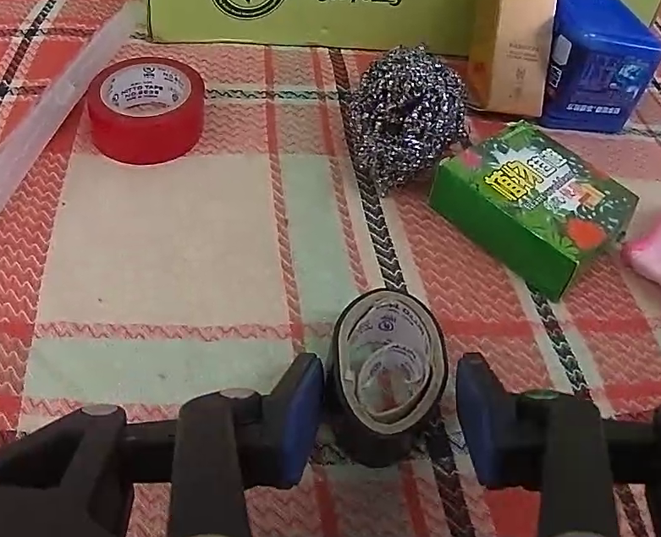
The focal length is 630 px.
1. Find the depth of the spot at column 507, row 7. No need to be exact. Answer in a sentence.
The camera is 10 in from the spot at column 507, row 7.
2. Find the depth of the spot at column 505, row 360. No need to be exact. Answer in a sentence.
The camera is 7 in from the spot at column 505, row 360.
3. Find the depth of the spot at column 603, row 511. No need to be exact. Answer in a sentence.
The camera is 3 in from the spot at column 603, row 511.
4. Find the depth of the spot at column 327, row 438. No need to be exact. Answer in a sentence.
The camera is 6 in from the spot at column 327, row 438.
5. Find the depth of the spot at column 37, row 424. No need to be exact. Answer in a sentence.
The camera is 6 in from the spot at column 37, row 424.
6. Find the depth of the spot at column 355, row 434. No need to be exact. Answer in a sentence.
The camera is 6 in from the spot at column 355, row 434.
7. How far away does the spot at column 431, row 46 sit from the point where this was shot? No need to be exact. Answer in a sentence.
Its depth is about 12 in.
